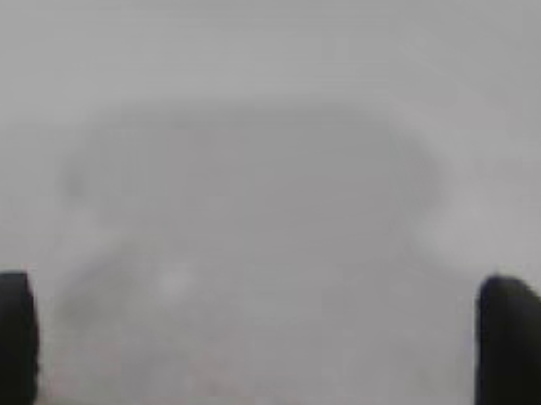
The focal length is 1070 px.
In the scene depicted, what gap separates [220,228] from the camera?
24.0 cm

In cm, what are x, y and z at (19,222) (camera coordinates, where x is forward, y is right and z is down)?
(24.0, -5.6, 0.4)

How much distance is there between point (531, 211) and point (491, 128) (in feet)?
0.066

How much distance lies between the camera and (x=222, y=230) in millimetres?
240

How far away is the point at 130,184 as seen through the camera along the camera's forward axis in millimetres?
241

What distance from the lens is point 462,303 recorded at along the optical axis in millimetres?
239

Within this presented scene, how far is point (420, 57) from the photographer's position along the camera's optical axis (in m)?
0.242

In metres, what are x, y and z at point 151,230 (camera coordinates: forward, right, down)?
(0.240, -0.026, 0.006)

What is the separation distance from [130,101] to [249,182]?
3.3 cm

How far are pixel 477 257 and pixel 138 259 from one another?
2.93 inches

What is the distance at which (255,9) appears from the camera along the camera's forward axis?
24.3cm

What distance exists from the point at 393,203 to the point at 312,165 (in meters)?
0.020

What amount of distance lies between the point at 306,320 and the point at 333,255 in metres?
0.015

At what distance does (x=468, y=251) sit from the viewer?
23.9 centimetres

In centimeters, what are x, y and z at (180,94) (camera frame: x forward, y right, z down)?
(24.2, -2.0, -2.4)

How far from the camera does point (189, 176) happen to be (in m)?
0.241

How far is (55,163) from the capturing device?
241 millimetres

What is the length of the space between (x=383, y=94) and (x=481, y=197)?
0.031 meters
